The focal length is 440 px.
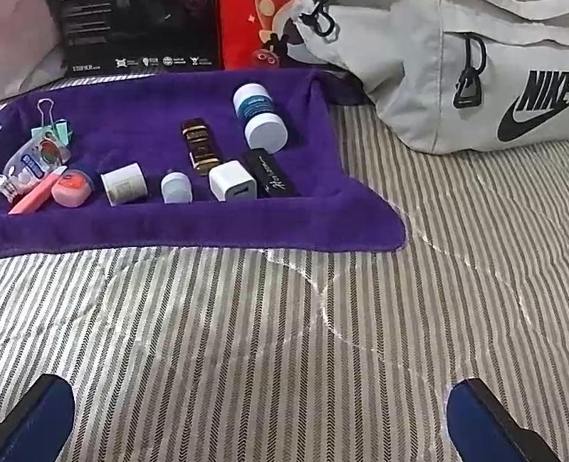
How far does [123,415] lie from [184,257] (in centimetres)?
12.5

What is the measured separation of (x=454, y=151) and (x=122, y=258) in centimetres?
32.8

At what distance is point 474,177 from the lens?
0.391m

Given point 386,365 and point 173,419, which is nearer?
point 173,419

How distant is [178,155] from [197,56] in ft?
0.607

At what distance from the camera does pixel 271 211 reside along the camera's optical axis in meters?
0.301

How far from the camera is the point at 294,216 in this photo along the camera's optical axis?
30.3 centimetres

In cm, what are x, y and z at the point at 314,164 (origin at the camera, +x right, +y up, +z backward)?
(2.6, 5.8, -38.2)

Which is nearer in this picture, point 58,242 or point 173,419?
point 173,419

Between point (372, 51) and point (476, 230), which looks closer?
point (476, 230)

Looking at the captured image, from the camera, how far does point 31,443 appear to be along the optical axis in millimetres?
77

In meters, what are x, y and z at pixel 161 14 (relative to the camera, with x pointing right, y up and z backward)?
(-0.142, 0.258, -0.459)

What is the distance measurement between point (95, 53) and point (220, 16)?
17.3cm

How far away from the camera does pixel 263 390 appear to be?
0.803 feet

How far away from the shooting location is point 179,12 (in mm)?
459

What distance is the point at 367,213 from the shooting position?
31.2 cm

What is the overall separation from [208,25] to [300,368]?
0.403m

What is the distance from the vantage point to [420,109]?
37.1 centimetres

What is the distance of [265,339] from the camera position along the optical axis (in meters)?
0.270

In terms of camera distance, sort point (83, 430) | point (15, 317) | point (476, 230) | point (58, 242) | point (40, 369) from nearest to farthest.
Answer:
point (83, 430), point (40, 369), point (15, 317), point (58, 242), point (476, 230)

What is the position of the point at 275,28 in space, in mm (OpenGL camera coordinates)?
(-7, 226, -451)

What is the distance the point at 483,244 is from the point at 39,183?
15.22 inches

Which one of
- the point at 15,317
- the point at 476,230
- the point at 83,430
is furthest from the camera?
the point at 476,230
